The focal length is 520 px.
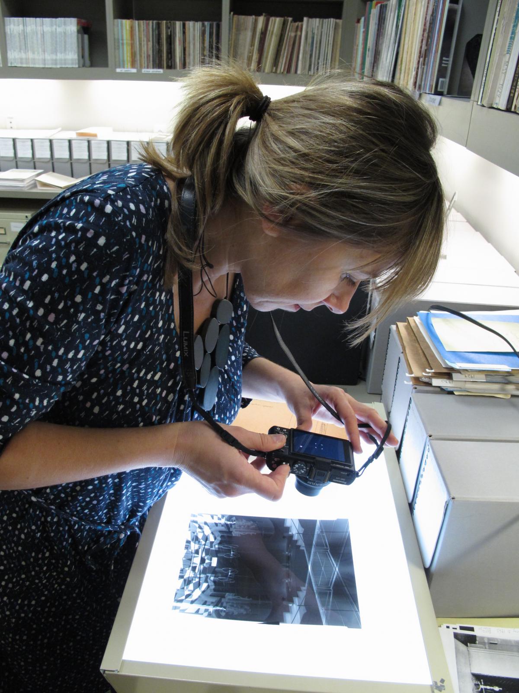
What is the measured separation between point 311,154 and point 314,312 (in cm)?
121

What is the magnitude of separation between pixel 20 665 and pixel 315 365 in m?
1.25

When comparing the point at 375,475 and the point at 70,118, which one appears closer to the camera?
the point at 375,475

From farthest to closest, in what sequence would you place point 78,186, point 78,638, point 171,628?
point 78,638
point 171,628
point 78,186

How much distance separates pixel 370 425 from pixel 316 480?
227 mm

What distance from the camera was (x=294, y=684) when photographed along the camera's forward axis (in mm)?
698

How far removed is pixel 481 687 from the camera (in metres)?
0.74

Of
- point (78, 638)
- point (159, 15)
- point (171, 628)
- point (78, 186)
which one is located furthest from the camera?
point (159, 15)

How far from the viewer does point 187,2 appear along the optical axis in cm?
303

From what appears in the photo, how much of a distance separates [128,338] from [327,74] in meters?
0.48

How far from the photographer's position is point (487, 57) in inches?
46.4

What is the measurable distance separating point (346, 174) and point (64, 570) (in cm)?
74

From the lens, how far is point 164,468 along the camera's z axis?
34.0 inches

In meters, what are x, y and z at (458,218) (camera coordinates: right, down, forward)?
(0.90, -0.58, 2.36)

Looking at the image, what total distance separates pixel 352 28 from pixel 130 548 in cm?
290

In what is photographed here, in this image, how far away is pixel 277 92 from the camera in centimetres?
330

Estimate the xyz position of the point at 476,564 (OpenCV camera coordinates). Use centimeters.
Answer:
(33, 33, 80)

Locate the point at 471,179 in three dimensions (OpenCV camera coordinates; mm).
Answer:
(992, -779, 2449)

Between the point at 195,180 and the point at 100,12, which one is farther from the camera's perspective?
the point at 100,12

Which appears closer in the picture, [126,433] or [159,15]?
[126,433]

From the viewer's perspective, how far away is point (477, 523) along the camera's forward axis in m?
0.76

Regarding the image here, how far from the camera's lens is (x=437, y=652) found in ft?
2.42

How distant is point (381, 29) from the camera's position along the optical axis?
2268 mm
